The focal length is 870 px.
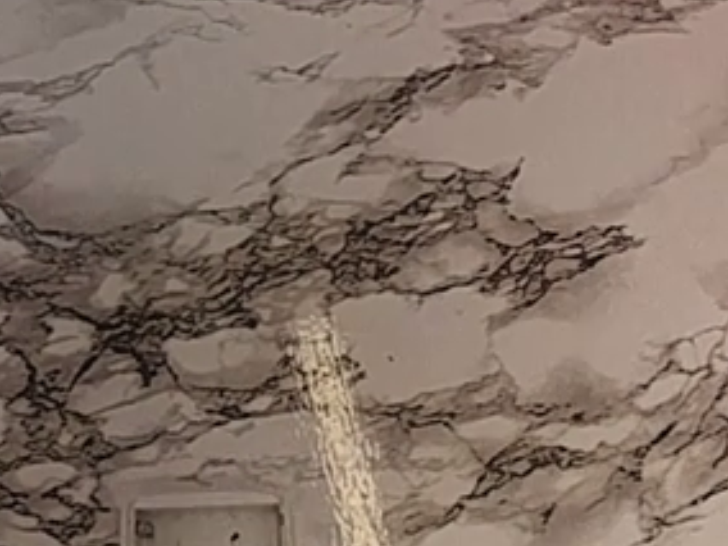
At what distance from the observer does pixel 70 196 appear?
320 millimetres

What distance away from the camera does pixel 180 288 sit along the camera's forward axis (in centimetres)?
30.7

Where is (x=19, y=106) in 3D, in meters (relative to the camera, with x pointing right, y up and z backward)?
(-0.144, 0.068, -0.337)

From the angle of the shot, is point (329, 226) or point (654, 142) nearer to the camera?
point (329, 226)

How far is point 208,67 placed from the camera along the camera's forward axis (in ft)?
1.153

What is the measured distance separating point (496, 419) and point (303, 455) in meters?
0.067

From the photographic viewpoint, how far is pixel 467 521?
279 millimetres

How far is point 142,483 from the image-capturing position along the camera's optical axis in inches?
10.89

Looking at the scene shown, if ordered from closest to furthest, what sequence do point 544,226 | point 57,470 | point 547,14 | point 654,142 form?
point 57,470
point 544,226
point 654,142
point 547,14

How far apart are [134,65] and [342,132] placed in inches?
3.70

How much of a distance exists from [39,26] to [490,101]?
201mm

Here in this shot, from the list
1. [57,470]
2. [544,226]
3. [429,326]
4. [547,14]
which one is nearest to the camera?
[57,470]

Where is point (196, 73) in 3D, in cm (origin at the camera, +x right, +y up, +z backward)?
(-7.0, 8.3, -34.9)

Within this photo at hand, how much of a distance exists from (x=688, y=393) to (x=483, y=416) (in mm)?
79

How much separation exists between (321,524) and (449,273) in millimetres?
102

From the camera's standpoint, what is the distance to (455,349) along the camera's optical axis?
1.002ft

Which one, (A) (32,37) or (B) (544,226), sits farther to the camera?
(A) (32,37)

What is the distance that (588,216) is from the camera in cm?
33.3

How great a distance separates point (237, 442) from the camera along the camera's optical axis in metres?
0.285

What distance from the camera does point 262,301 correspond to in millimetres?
308

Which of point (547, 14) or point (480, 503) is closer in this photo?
point (480, 503)

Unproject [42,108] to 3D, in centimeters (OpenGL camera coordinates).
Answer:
(-13.3, 6.7, -33.7)

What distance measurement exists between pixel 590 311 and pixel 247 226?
5.19 inches
